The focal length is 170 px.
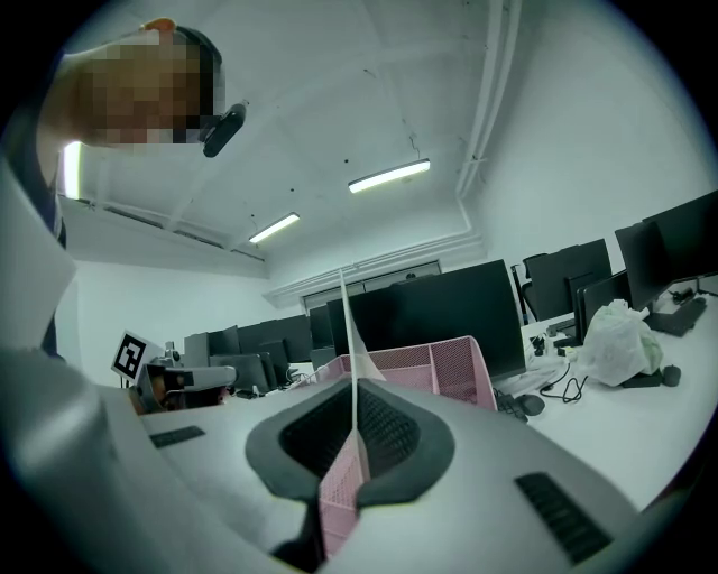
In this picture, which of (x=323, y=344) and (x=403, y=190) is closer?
(x=323, y=344)

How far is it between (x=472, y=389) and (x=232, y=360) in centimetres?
132.5

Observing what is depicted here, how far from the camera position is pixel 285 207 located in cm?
295.3

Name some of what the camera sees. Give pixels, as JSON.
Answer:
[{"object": "organizer", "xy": [439, 364]}, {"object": "notebook", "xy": [349, 336]}]

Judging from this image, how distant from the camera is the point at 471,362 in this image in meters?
0.315

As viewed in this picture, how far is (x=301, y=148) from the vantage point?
1876 mm

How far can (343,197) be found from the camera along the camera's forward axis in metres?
3.048

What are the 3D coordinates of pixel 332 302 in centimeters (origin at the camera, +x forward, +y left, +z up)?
(52.2, 8.2, -3.4)

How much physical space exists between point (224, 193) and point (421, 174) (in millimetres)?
3478

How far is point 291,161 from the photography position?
204.3cm

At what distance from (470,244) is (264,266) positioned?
16.712 ft

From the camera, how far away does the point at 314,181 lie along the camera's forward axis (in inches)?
99.24

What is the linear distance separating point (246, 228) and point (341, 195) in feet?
7.106

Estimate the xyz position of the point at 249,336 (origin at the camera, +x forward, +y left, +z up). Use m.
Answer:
(1.065, 0.780, -0.326)

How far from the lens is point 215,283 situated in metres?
2.920

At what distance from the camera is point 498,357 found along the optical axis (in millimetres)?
351

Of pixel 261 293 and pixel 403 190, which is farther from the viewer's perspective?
pixel 261 293

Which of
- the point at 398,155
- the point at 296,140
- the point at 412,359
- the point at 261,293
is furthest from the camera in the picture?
the point at 261,293
